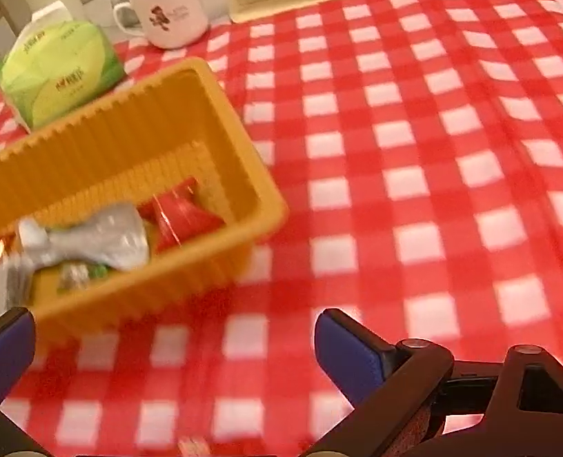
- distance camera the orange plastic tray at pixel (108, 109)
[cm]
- I'd estimate 41.1 cm.
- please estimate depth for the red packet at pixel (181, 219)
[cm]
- About 34.6 cm from the camera.
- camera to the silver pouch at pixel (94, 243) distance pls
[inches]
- Roughly 14.2 in from the viewpoint.
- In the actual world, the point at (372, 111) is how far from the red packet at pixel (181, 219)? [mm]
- Around 191 mm, point to point.
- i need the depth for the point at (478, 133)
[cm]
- I'd estimate 37.5 cm.
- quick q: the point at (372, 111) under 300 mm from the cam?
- No.
